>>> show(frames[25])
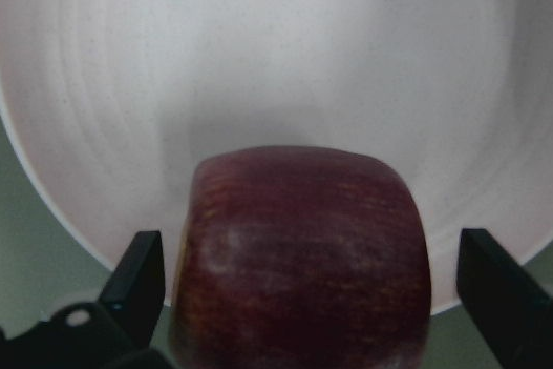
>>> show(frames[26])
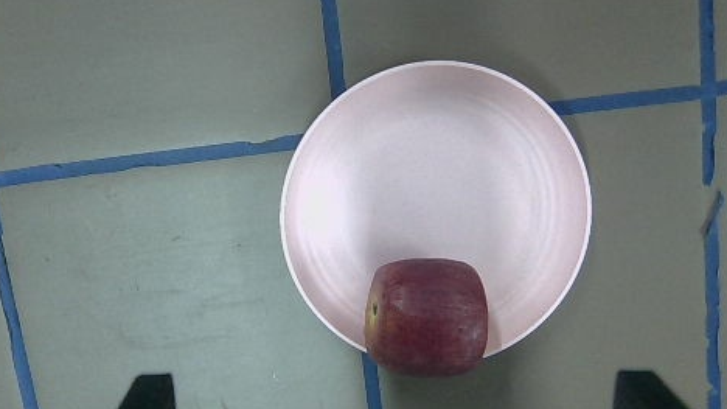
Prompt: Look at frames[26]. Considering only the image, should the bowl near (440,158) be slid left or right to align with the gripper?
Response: left

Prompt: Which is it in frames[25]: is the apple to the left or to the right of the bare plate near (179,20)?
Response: right

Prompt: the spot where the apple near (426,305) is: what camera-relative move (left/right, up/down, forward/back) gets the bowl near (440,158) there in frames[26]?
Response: left 1.6 cm; down 8.9 cm; back 5.6 cm

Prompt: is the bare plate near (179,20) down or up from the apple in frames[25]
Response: up

